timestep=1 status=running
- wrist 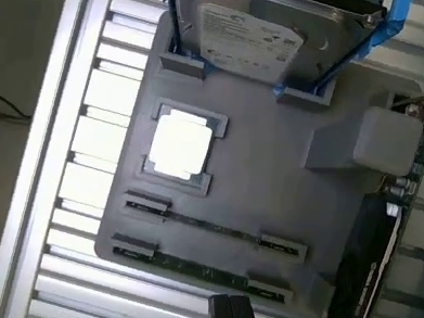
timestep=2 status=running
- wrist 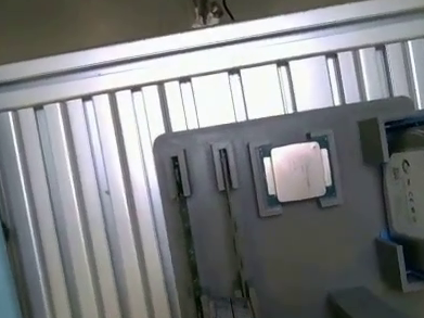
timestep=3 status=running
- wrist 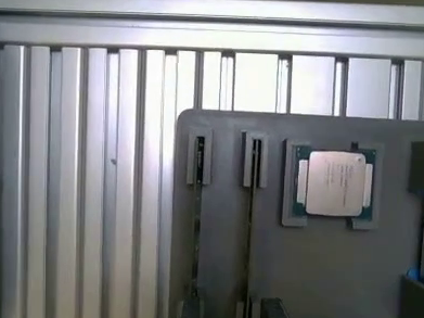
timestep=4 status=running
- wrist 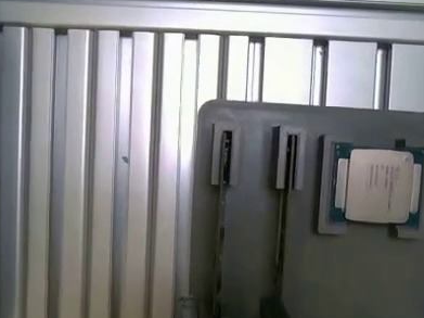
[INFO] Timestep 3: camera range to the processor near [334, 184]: 28 centimeters.
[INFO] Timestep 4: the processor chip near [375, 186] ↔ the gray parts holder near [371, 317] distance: 8 centimeters.
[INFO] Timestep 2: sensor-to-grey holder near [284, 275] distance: 33 centimeters.
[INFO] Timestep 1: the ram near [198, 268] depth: 34 centimeters.
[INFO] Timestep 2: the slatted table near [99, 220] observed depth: 34 centimeters.
